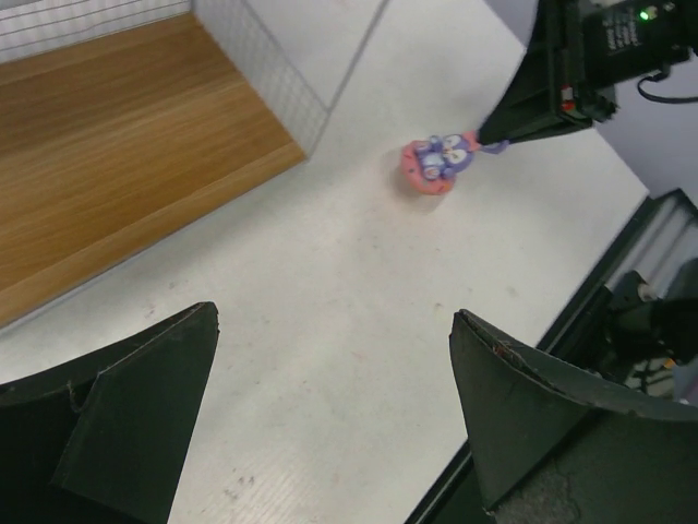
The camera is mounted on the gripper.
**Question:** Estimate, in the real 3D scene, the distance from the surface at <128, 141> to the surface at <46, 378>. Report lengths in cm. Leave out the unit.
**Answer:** 32.4

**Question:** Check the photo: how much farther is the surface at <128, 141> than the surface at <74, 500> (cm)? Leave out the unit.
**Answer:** 28.0

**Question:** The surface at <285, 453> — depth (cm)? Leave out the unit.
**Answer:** 33.5

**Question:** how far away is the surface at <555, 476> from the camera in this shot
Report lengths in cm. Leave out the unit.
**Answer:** 7.4

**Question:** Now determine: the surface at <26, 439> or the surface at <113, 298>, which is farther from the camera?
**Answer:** surface at <113, 298>

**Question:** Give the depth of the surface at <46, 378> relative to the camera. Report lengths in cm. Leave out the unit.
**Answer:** 8.3

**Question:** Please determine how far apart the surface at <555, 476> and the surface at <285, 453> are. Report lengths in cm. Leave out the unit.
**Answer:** 29.6

